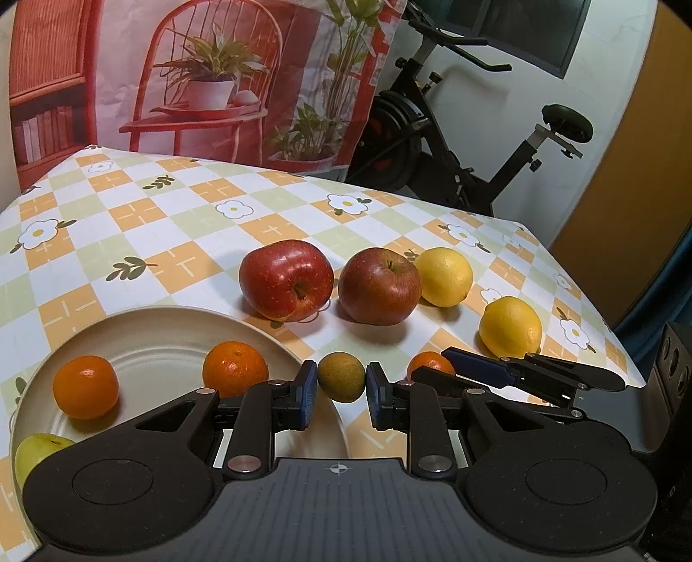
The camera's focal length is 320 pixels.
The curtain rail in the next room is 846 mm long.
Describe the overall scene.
A black gripper reaches over a table with a checkered, flower-patterned cover, where apples, yellow citrus fruits and small orange fruits sit on and around a pale plate. Behind the table are a hanging sheet printed with a red chair and potted plants, and a black exercise bike.
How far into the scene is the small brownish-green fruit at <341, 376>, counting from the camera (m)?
It's 0.143 m away.
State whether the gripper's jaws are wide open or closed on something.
Closed on a small fruit
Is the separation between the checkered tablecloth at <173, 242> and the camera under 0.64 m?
yes
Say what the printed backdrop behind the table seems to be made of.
It seems to be made of thin, wrinkled fabric.
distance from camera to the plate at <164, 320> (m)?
Somewhere near 0.192 m.
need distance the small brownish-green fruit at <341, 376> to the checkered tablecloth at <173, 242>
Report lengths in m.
About 0.229 m apart.
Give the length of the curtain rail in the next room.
846 mm
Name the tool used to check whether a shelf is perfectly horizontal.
A spirit level
